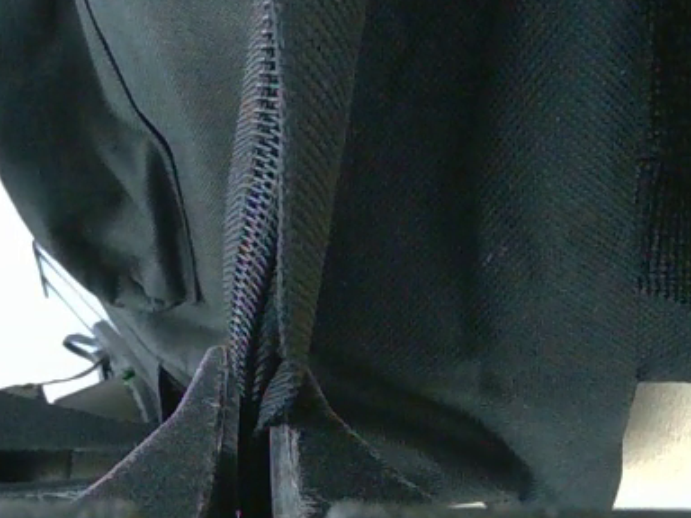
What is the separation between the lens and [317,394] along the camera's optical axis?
0.114 meters

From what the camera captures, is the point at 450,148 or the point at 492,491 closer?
the point at 450,148

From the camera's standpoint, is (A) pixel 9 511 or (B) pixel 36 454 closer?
(A) pixel 9 511

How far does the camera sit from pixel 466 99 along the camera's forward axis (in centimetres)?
13.9

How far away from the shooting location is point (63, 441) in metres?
0.170

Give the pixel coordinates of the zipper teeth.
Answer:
(256,196)

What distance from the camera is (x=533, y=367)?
15.5cm

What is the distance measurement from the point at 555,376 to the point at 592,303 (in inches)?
0.75

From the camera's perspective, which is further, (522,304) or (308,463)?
(522,304)

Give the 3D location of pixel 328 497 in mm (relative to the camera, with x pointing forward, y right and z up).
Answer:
(78, -2, -24)

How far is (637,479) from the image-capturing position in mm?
202

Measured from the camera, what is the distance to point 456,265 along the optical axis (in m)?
0.155

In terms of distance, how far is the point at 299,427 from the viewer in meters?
0.101

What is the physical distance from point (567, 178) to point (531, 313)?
0.028 metres

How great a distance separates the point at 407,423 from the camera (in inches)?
6.71

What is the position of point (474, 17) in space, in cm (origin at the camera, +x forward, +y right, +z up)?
(13.1, 2.0, 3.9)

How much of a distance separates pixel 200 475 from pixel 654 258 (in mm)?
89

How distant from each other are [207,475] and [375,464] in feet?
0.063
